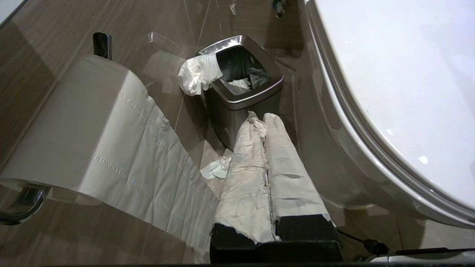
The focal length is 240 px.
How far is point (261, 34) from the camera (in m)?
1.054
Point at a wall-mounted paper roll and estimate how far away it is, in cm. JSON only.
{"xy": [101, 150], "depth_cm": 16.3}
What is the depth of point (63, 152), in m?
0.150
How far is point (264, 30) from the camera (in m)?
1.038
